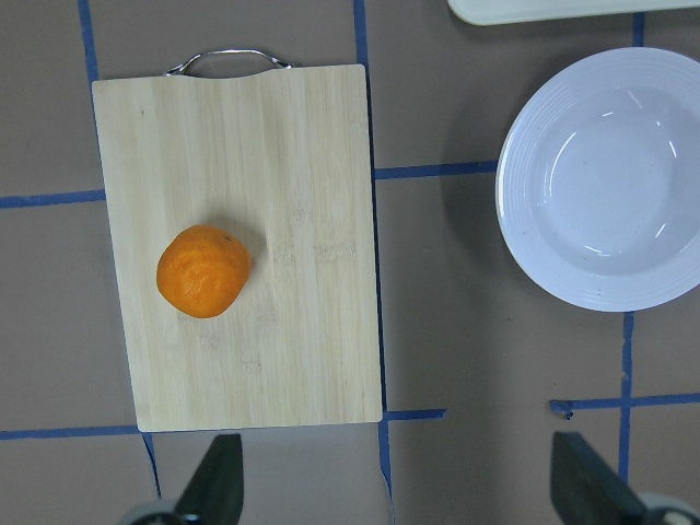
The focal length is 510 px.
the orange at (205, 272) horizontal side vs hand = Left.
tool tip to the orange at (205, 272) along axis = 253 mm.
vertical aim offset for the orange at (205, 272), gripper frame = Up by 24 mm.
